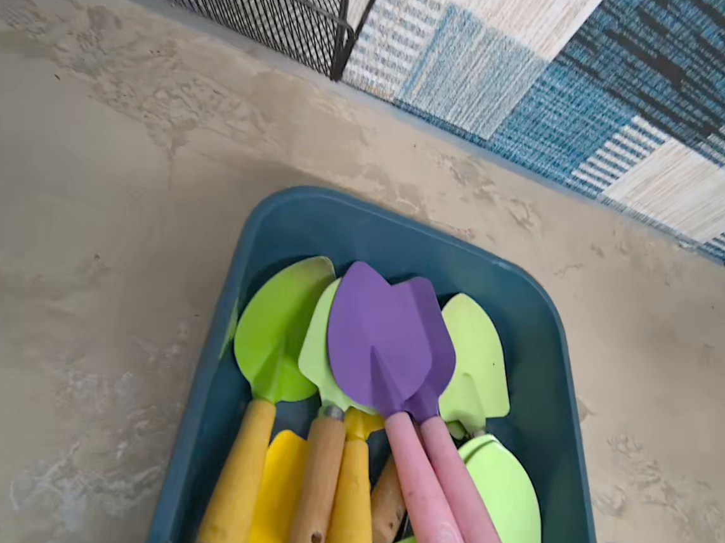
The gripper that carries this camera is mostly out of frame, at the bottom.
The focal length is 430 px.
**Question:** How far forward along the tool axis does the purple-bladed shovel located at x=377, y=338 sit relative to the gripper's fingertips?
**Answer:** 19.6 cm

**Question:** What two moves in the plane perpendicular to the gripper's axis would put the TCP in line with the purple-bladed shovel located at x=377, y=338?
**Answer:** 2.5 cm to the left, 7.8 cm down

